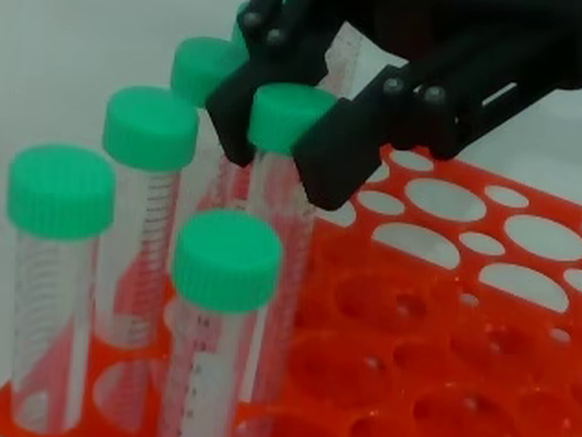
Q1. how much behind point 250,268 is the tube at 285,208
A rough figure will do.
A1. 6 cm

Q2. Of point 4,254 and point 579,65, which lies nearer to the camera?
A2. point 579,65

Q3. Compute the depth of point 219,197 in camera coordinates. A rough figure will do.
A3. 31 cm

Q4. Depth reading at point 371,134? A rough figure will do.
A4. 25 cm

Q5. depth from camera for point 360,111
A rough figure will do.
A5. 25 cm

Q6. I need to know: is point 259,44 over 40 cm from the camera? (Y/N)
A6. N

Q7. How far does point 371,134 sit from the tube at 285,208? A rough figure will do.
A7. 3 cm

